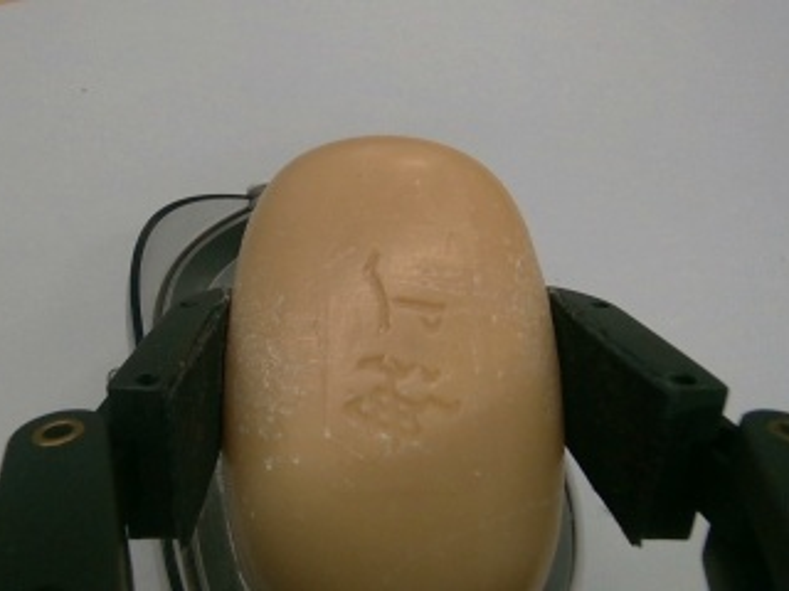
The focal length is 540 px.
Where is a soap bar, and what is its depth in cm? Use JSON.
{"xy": [393, 412], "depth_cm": 7.3}
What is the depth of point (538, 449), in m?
0.077
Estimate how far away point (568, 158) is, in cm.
22.3
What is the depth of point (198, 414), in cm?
7.6
